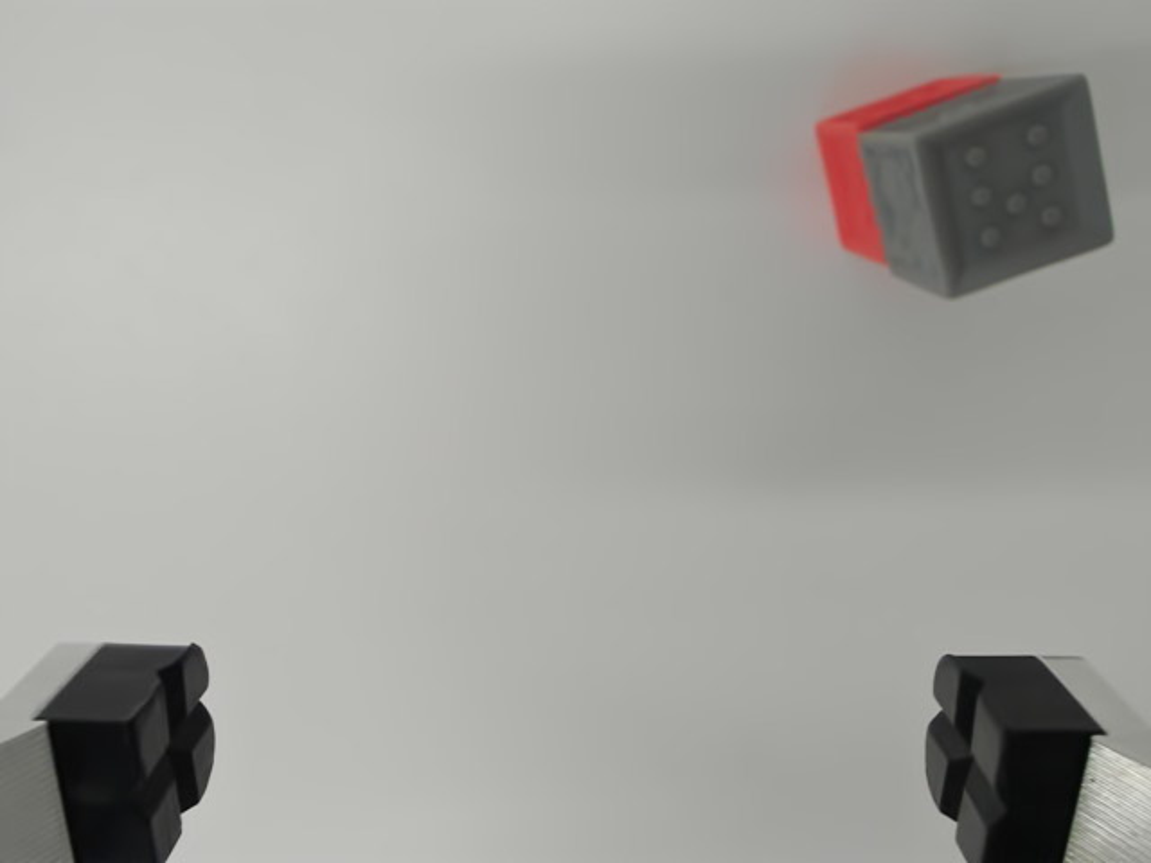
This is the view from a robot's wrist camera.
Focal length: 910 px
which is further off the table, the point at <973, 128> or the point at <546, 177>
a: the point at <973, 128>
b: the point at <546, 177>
a: the point at <973, 128>
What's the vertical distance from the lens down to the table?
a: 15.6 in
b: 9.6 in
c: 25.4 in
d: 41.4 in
a: 15.6 in
